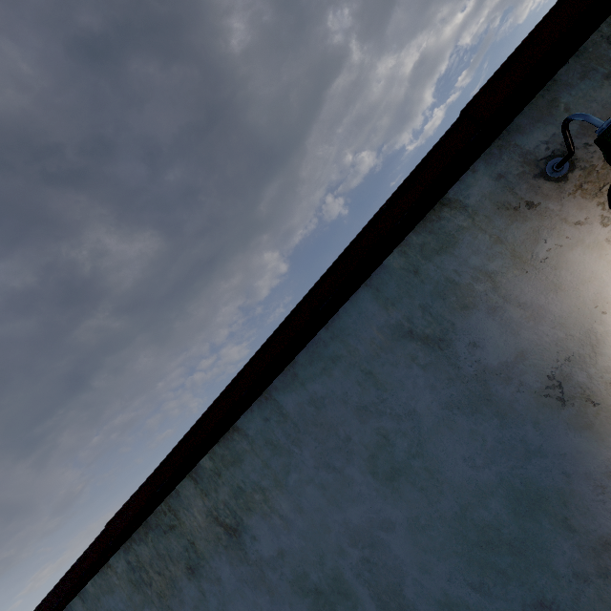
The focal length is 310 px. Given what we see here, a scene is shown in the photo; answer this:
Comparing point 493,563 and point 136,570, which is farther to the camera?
point 136,570

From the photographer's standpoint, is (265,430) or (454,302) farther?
(265,430)

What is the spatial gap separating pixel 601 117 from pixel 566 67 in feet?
1.22

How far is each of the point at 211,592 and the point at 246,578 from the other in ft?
1.59

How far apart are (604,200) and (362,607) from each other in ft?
10.8

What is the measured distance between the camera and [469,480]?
2.08 meters

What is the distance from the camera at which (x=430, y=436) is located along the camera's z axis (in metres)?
2.16

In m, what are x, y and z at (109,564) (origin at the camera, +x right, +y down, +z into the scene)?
(-2.21, 2.92, 3.44)

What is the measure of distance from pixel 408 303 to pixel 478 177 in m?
0.94

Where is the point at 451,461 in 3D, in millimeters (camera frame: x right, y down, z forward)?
(1009, 1082, 2117)

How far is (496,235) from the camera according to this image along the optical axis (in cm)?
198

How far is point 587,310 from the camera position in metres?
1.82

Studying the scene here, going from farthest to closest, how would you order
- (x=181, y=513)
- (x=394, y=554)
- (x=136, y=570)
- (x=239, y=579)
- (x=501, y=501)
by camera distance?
(x=136, y=570)
(x=181, y=513)
(x=239, y=579)
(x=394, y=554)
(x=501, y=501)

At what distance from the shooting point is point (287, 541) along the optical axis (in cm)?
260

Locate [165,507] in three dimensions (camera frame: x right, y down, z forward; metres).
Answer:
(-1.42, 2.05, 3.10)

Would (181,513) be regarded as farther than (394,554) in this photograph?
Yes

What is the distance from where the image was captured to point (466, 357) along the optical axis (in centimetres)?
206

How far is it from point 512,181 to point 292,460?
260 centimetres

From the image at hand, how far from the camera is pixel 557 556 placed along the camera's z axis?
191cm

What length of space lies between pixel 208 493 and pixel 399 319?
2416 millimetres

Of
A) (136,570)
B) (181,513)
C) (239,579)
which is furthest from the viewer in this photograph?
(136,570)

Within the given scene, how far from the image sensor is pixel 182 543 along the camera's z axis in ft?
9.95

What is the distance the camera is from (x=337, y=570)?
2.45m
